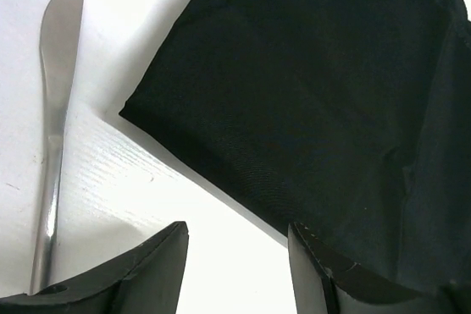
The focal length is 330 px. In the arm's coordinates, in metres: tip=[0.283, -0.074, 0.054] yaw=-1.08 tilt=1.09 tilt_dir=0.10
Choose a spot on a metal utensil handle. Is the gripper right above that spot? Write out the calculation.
Metal utensil handle: at (54, 112)
Going straight down, the gripper lands at: (194, 227)
Error right in the image: about -0.071 m
Error up in the image: about 0.054 m
Image right, in the arm's axes = (cos(yaw), sin(yaw)) = (cos(-1.08), sin(-1.08)) = (0.471, -0.882)
Image up, in the arm's axes = (-sin(yaw), cos(yaw)) = (0.882, 0.471)
Move = error right * image right + error up * image up = -0.071 * (0.471, -0.882) + 0.054 * (0.882, 0.471) = (0.014, 0.088) m
Target = tip + move = (0.283, -0.074) + (0.014, 0.088) = (0.297, 0.014) m
Distance to move = sqrt(0.014^2 + 0.088^2) = 0.089 m
Lined up (within 0.02 m)? 0.089 >= 0.02, so no
